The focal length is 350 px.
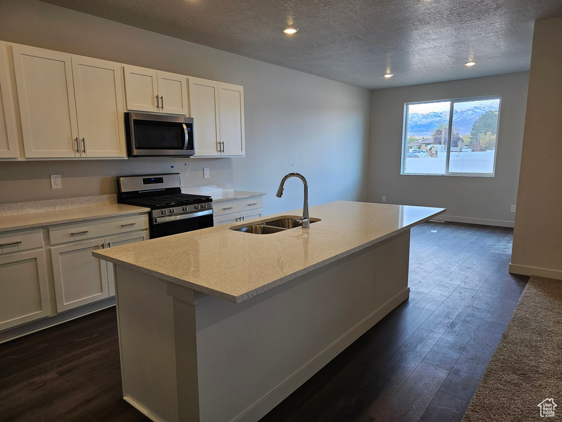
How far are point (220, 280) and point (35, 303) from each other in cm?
204

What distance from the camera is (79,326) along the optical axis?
2.76m

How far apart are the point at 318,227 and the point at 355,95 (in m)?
5.38

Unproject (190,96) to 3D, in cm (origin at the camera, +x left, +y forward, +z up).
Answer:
(93, 364, 118)

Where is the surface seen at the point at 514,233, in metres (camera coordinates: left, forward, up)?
(-2.58, 3.91, -0.25)

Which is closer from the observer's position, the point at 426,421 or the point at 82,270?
the point at 426,421

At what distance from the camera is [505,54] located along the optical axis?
4660 mm

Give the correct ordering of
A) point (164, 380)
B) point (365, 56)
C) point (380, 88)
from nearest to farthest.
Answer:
point (164, 380) → point (365, 56) → point (380, 88)

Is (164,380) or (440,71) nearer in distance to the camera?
(164,380)

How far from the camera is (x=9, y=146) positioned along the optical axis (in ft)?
8.34

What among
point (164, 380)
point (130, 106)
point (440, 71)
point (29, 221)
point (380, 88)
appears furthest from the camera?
point (380, 88)

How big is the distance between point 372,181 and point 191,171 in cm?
483

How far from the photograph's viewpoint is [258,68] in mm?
4816

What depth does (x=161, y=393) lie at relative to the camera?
170cm

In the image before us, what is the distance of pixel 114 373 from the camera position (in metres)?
2.16

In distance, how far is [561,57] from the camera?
11.2 feet

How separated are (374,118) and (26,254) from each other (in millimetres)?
6740

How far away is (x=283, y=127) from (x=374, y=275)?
3.23 meters

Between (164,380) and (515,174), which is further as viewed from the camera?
(515,174)

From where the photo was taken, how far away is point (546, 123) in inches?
140

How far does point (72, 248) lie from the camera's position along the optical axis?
2703 mm

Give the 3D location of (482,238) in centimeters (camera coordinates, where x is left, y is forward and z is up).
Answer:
(-309, 543, -42)

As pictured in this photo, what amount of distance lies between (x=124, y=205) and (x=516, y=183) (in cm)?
613
